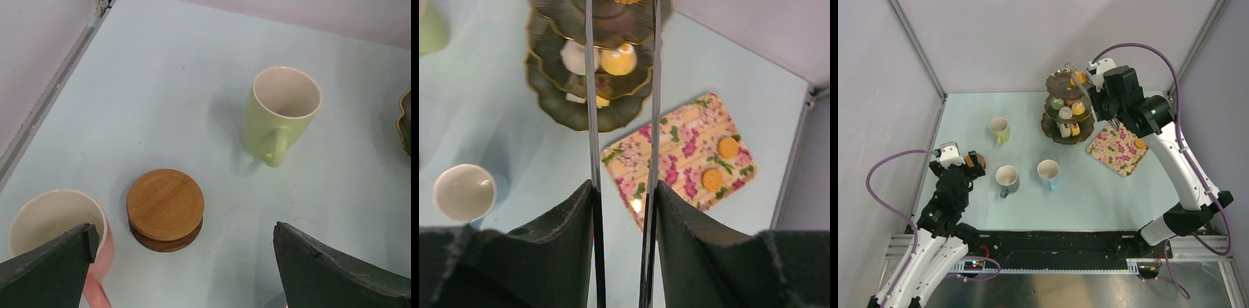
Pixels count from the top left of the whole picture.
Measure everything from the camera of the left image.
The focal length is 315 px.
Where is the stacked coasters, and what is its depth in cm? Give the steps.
Position in the image: (166, 208)
Endpoints: (165, 168), (165, 252)
Size in the image = 252 − 168 = 84 px
True size ≈ 10.0 cm
Distance from the camera = focal length × true size ÷ size in the image = 315 × 10.0 ÷ 84 = 37.5 cm
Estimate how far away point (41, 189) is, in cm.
39.5
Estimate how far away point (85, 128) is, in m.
0.442
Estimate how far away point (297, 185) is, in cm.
41.9
